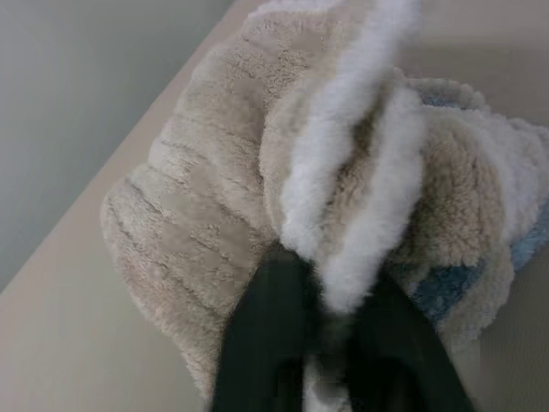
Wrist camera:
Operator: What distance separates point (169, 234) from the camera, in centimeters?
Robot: 10.4
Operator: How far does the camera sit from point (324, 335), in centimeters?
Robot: 6.5
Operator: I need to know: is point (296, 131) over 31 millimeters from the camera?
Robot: Yes.
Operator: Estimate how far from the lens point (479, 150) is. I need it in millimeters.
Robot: 69
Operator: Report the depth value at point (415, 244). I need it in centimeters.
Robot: 7.2
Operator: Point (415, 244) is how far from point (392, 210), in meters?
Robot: 0.017
